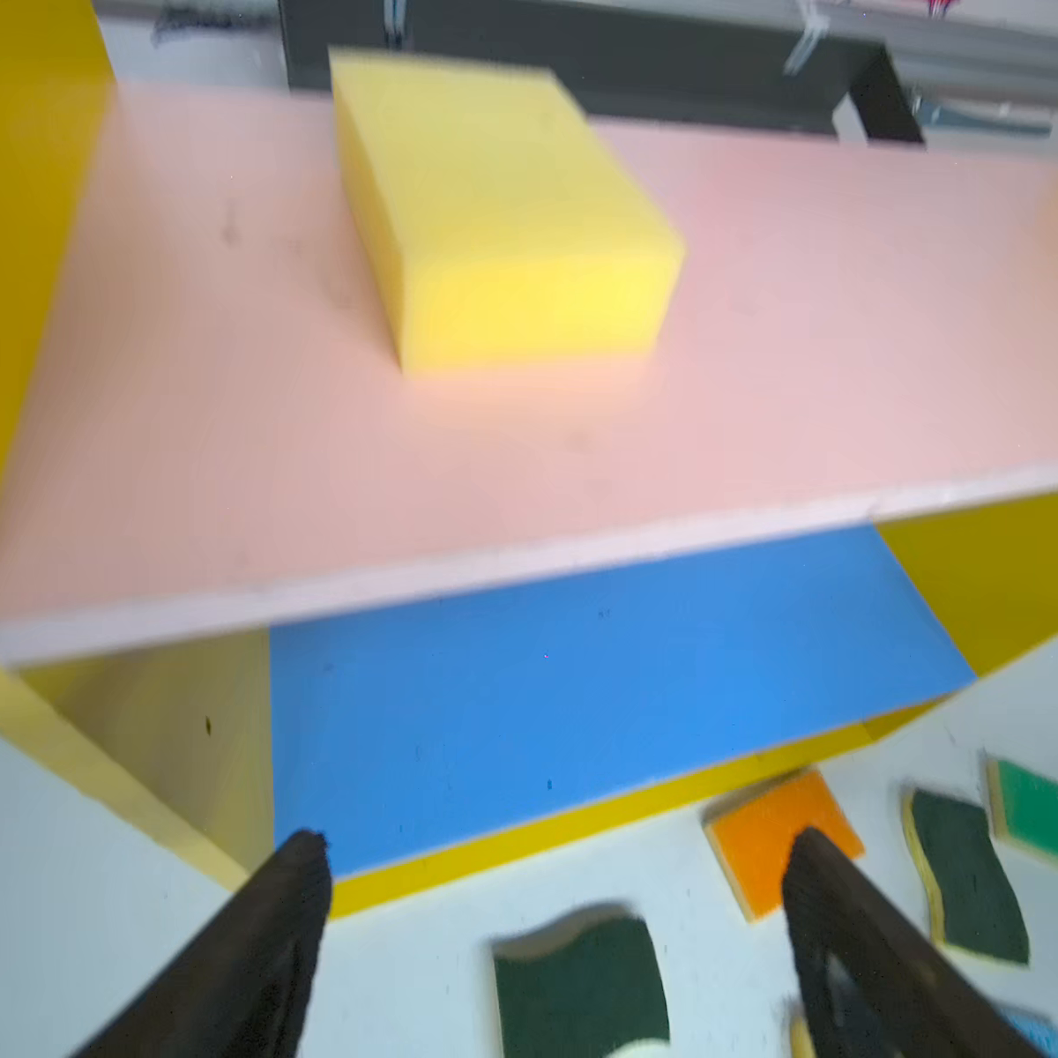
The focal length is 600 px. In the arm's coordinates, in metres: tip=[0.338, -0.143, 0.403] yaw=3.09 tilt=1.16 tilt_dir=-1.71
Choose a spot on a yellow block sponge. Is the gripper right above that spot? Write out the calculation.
Yellow block sponge: pixel (523, 251)
Where the gripper would land: (445, 988)
Offset right in the picture ≈ -0.013 m (measured parallel to the ground, though from here the point appears right of the landing spot)
Offset up in the picture ≈ 0.106 m
Picture right, in the arm's axes = (cos(yaw), sin(yaw)) = (cos(3.09), sin(3.09)) = (-0.999, 0.052)
Picture up, in the arm's axes = (-sin(yaw), cos(yaw)) = (-0.052, -0.999)
Move = offset right · picture right + offset up · picture up = -0.013 · (-0.999, 0.052) + 0.106 · (-0.052, -0.999) = (0.007, -0.107) m
New position = tip + move = (0.338, -0.143) + (0.007, -0.107) = (0.345, -0.250) m
Distance to move = √(0.007² + (-0.107)²) = 0.107 m
Lined up (within 0.02 m)? 0.107 ≥ 0.02, so no
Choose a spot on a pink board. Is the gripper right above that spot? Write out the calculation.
Pink board: pixel (946, 332)
Where the gripper would land: (445, 988)
Offset right in the picture ≈ 0.139 m
Offset up in the picture ≈ 0.155 m
Picture right, in the arm's axes = (cos(yaw), sin(yaw)) = (cos(3.09), sin(3.09)) = (-0.999, 0.052)
Picture up, in the arm's axes = (-sin(yaw), cos(yaw)) = (-0.052, -0.999)
Move = offset right · picture right + offset up · picture up = 0.139 · (-0.999, 0.052) + 0.155 · (-0.052, -0.999) = (-0.147, -0.148) m
New position = tip + move = (0.338, -0.143) + (-0.147, -0.148) = (0.191, -0.291) m
Distance to move = √((-0.147)² + (-0.148)²) = 0.209 m
Lined up (within 0.02 m)? 0.209 ≥ 0.02, so no
